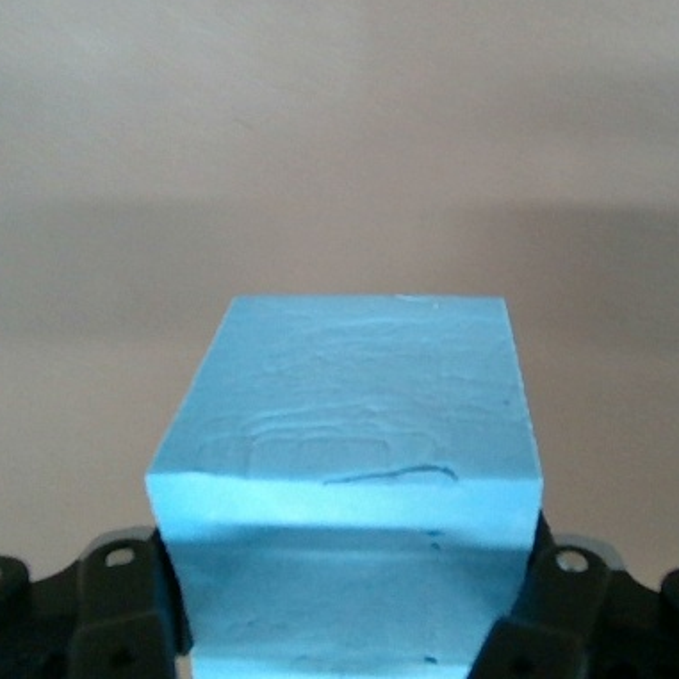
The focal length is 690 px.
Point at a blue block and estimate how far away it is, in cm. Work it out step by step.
Location: (344, 474)
Opposite edges: (148, 487), (540, 487)
Span in the image = 540 - 148 = 392 px
True span ≈ 6.3 cm
Distance from the camera = focal length × true span / span in the image = 690 × 6.3 / 392 = 11.1 cm
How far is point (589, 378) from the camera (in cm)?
37.2
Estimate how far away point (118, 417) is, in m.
0.389
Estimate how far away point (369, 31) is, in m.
0.328
